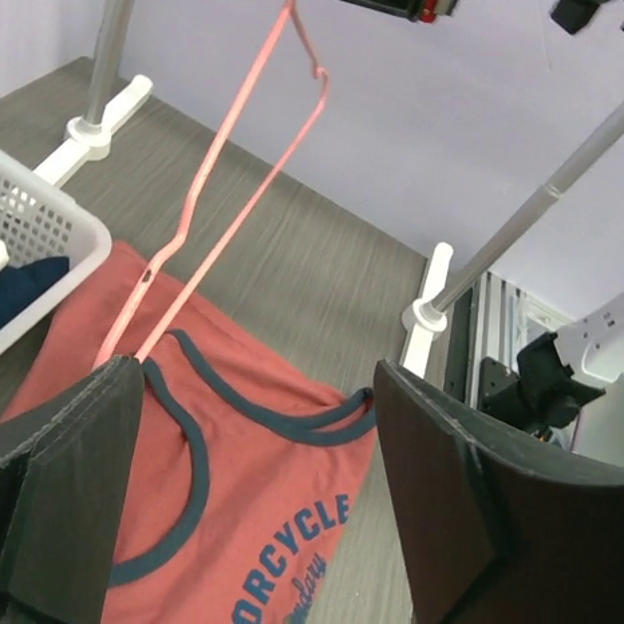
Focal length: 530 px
<question>For a narrow frame that holds only half the photo, right or left, which half should go in so the part of the white basket at 40,222 is excluded?</question>
<answer>Right</answer>
<question>If the white basket at 40,222 must end up exactly halfway across the photo, which way does it travel, left or right?</question>
<answer>Right</answer>
